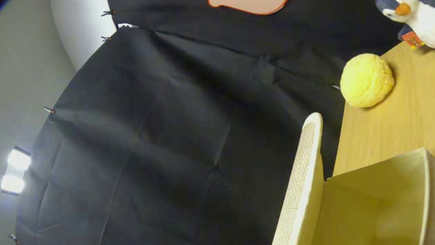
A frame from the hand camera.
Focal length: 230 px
depth to the point at (x=120, y=200): 31.4 inches
range offset the round yellow bun-shaped toy seen at (x=367, y=81) behind the point at (x=409, y=137): 4.7 inches
nearer of the plush penguin seen at (x=423, y=20) and the point at (x=292, y=133): the plush penguin seen at (x=423, y=20)
the point at (x=114, y=40) camera range: 45.8 inches
the point at (x=250, y=204) range from camera: 33.6 inches
estimated depth of the point at (x=202, y=153): 36.5 inches
the point at (x=156, y=169) z-depth: 34.3 inches
line length the round yellow bun-shaped toy seen at (x=367, y=81) to the plush penguin seen at (x=423, y=20): 9.6 inches
